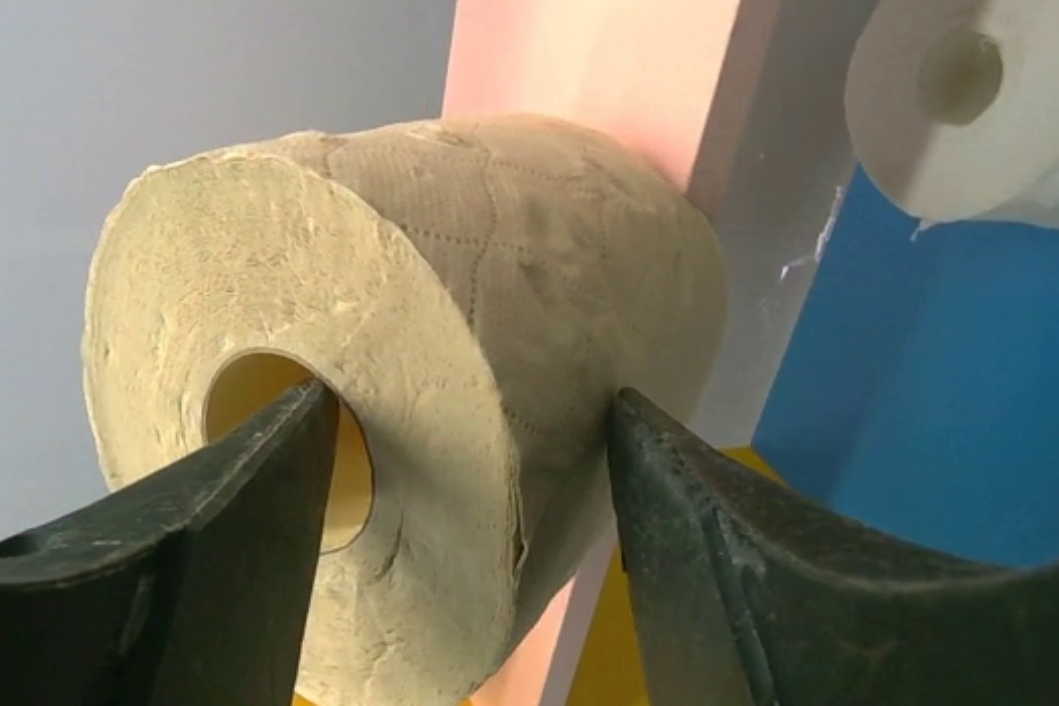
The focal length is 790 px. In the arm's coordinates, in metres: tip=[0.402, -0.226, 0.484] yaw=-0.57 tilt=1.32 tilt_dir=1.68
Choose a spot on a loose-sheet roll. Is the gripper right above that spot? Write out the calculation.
Loose-sheet roll: at (477, 279)
Where the gripper would land: (666, 385)
Offset right in the picture: about 0.024 m (as if seen from straight overhead; perspective puts the point's pixel left of the landing spot)
Offset up in the picture: about 0.022 m
Picture right, in the arm's axes = (cos(yaw), sin(yaw)) = (cos(-0.57), sin(-0.57)) = (0.842, -0.540)
Picture up, in the arm's axes = (-sin(yaw), cos(yaw)) = (0.540, 0.842)
Move = offset right * picture right + offset up * picture up = 0.024 * (0.842, -0.540) + 0.022 * (0.540, 0.842) = (0.032, 0.006) m
Target = tip + move = (0.402, -0.226) + (0.032, 0.006) = (0.434, -0.220) m
Length of the move = sqrt(0.032^2 + 0.006^2) = 0.033 m
Lined up (within 0.02 m)? 0.033 >= 0.02, so no
